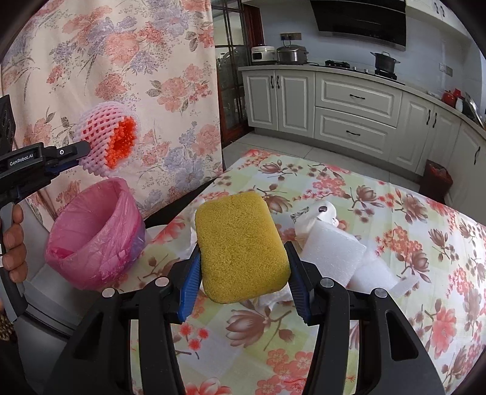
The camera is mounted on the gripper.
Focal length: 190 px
Splitting the photo down the middle, which half would be safe to throw away if the part of the floral cloth at (145, 55) is needed, left or right? right
If the floral cloth at (145, 55) were pushed to the left in the image, would it end up nearer the photo's centre? no
